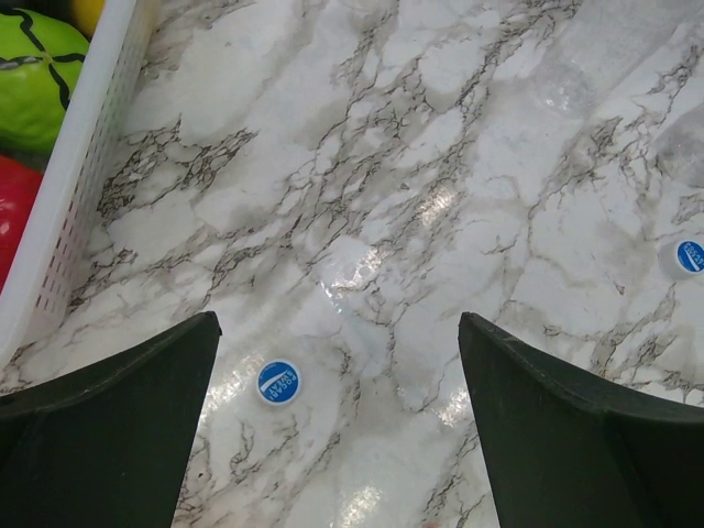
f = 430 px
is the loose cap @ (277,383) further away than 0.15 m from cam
yes
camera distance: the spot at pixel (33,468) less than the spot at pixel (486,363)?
yes
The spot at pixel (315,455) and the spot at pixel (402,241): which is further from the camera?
The spot at pixel (402,241), it's more distant.
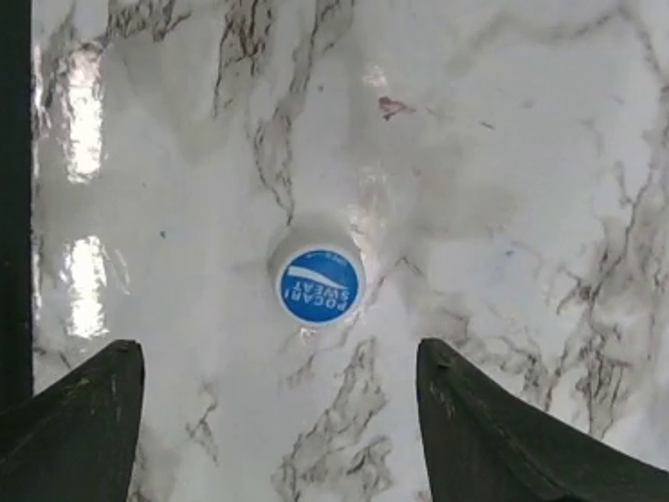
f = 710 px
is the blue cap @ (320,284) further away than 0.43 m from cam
no
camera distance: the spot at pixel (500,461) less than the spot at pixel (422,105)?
yes
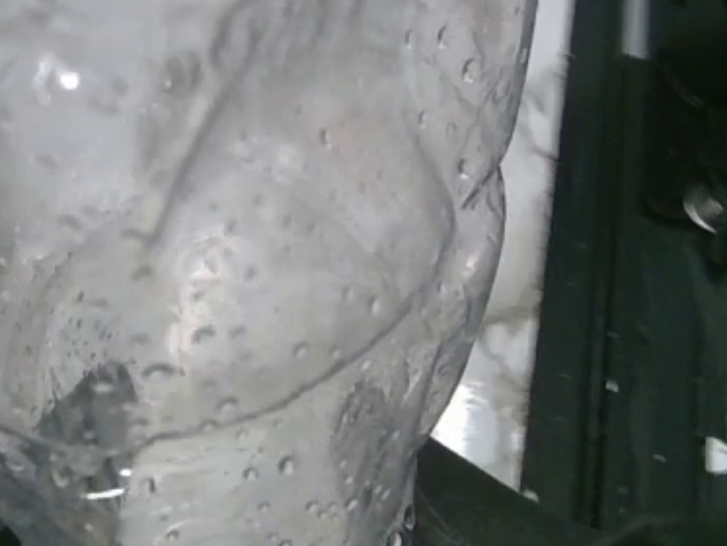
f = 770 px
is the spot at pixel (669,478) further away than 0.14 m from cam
yes
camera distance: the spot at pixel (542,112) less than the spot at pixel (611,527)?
no
